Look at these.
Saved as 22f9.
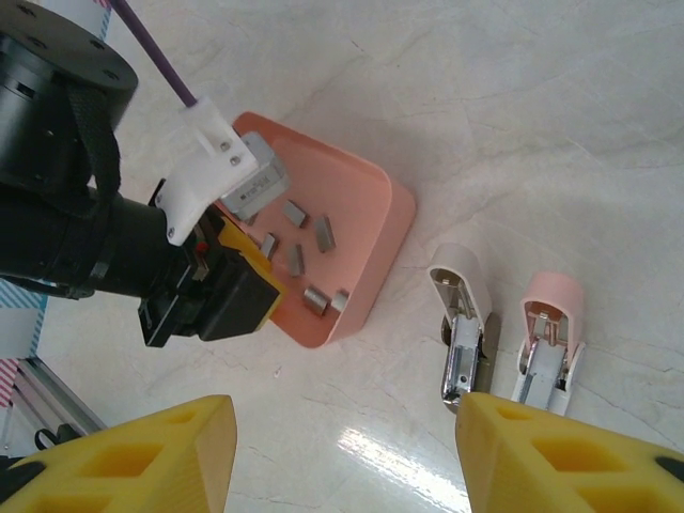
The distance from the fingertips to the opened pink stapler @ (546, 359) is 16.6 cm.
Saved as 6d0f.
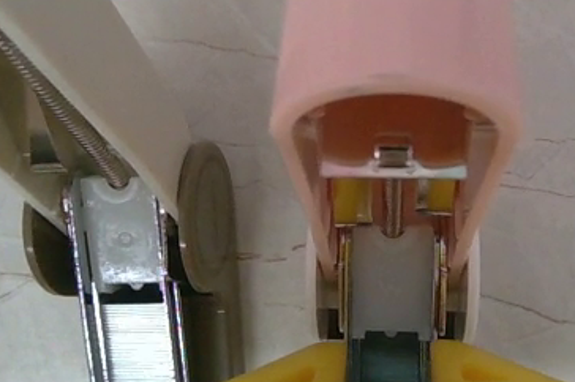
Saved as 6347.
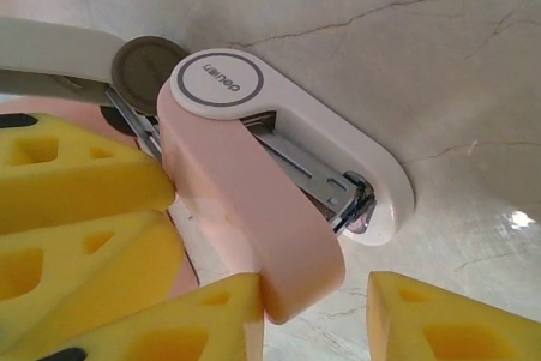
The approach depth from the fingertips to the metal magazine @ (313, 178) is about 2.2 cm.
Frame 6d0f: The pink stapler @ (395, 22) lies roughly 6.0 cm from the fingertips.
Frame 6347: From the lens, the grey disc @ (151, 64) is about 14.2 cm away.
